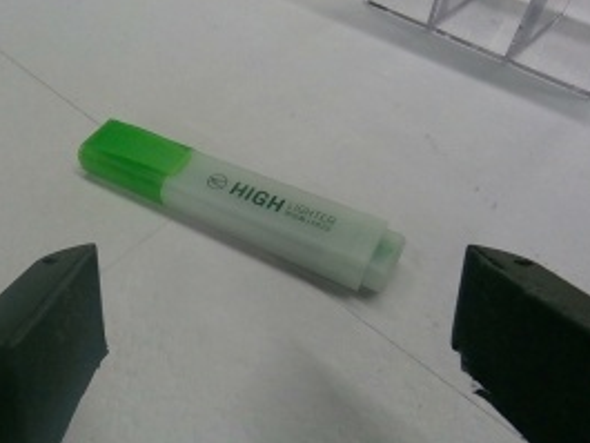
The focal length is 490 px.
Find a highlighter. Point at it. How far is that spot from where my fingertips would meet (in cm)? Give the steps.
Where the fingertips would meet: pixel (273, 274), depth ≈ 11.2 cm
Highlighter: pixel (312, 230), depth ≈ 15.4 cm
Forward = object depth − fingertip depth = 15.4 − 11.2 = 4.2 cm
Right of the fingertips ≈ 1.6 cm
Down from the fingertips ≈ -1.2 cm
Straight-line distance = √(forward² + right² + down²) = √(4.2² + 1.6² + (-1.2)²) = 4.7 cm
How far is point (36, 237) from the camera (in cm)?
17.5
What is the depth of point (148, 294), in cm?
15.9
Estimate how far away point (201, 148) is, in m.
0.200
